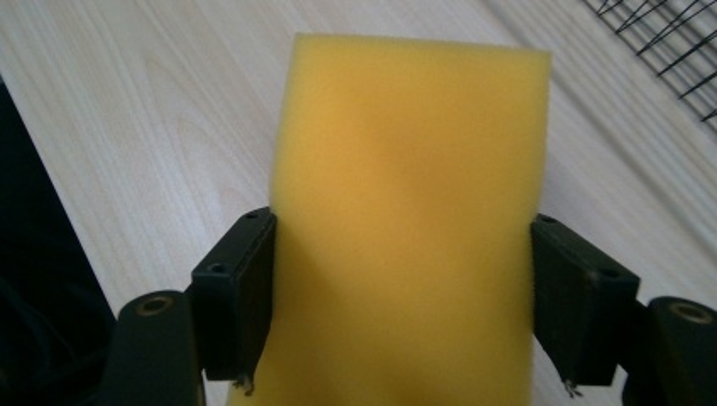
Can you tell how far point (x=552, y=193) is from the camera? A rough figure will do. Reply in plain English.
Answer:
Seen from the camera, point (x=552, y=193) lies at a depth of 16 centimetres.
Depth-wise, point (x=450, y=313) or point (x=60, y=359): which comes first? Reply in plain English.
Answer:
From the camera's viewpoint, the closer of point (x=450, y=313) and point (x=60, y=359) is point (x=450, y=313).
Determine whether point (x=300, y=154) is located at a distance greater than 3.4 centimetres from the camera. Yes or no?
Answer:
Yes.
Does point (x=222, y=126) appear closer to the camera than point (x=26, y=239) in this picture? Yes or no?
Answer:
Yes.
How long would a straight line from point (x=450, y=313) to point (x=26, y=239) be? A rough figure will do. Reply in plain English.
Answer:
Point (x=450, y=313) and point (x=26, y=239) sit about 30 centimetres from each other.
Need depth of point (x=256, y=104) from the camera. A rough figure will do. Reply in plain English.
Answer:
The range from the camera to point (x=256, y=104) is 18 centimetres.
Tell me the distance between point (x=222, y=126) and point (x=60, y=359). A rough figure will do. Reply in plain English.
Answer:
The distance separating point (x=222, y=126) and point (x=60, y=359) is roughly 17 centimetres.
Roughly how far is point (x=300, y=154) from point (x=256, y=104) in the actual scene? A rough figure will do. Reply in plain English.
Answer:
Point (x=256, y=104) lies at a distance from point (x=300, y=154) of about 11 centimetres.
